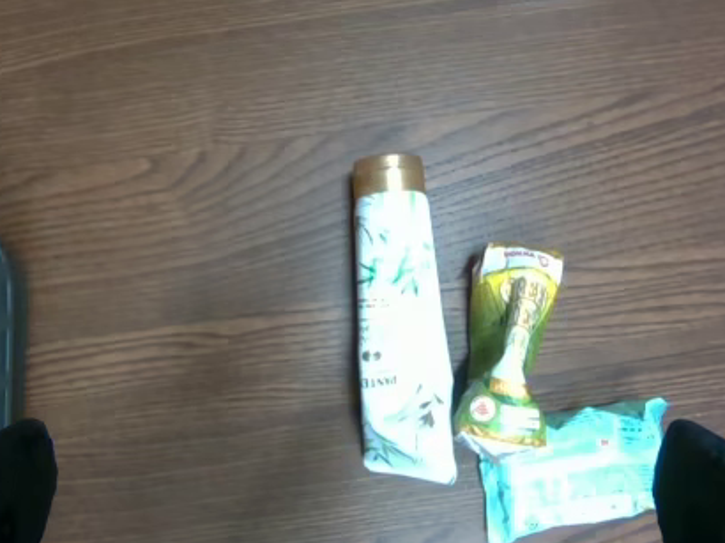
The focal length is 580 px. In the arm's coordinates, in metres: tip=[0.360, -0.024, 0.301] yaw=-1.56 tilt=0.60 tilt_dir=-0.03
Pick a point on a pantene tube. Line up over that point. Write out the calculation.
Pantene tube: pixel (402, 338)
Where the gripper would land: (326, 361)
Error right in the image ≈ 0.046 m
Error up in the image ≈ 0.017 m
Image right, in the arm's axes = (cos(yaw), sin(yaw)) = (cos(-1.56), sin(-1.56)) = (0.011, -1.000)
Image up, in the arm's axes = (-sin(yaw), cos(yaw)) = (1.000, 0.011)
Move = error right · image right + error up · image up = 0.046 · (0.011, -1.000) + 0.017 · (1.000, 0.011) = (0.018, -0.046) m
Goal = tip + move = (0.360, -0.024) + (0.018, -0.046) = (0.378, -0.070) m
Distance to move = √(0.018² + (-0.046)²) = 0.049 m
Already lined up (within 0.02 m)? 0.049 ≥ 0.02, so no
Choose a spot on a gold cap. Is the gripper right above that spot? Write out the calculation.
Gold cap: pixel (386, 174)
Where the gripper would land: (326, 361)
Error right in the image ≈ 0.036 m
Error up in the image ≈ 0.123 m
Image right, in the arm's axes = (cos(yaw), sin(yaw)) = (cos(-1.56), sin(-1.56)) = (0.011, -1.000)
Image up, in the arm's axes = (-sin(yaw), cos(yaw)) = (1.000, 0.011)
Move = error right · image right + error up · image up = 0.036 · (0.011, -1.000) + 0.123 · (1.000, 0.011) = (0.123, -0.035) m
Goal = tip + move = (0.360, -0.024) + (0.123, -0.035) = (0.483, -0.059) m
Distance to move = √(0.123² + (-0.035)²) = 0.128 m
Lined up (within 0.02 m)? 0.128 ≥ 0.02, so no
